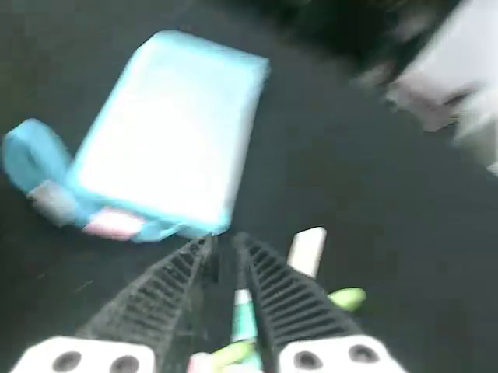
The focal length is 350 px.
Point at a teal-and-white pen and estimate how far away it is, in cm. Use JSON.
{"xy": [242, 315], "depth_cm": 26.4}
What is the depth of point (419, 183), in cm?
37.0
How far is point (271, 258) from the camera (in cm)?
11.1
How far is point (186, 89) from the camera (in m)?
0.344
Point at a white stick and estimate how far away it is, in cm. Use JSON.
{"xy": [307, 248], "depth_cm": 30.4}
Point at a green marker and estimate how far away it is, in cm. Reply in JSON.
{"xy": [345, 297], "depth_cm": 28.4}
